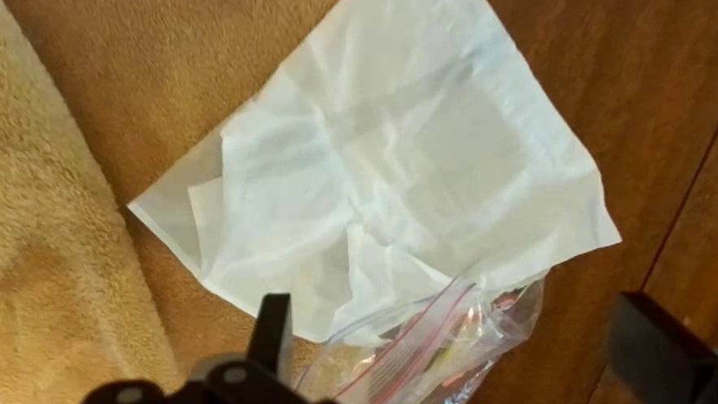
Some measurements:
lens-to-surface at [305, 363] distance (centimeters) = 34.6
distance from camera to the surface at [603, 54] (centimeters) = 31.0
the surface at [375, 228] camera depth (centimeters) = 31.8
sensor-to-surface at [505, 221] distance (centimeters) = 32.6
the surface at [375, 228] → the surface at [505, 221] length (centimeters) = 7.1
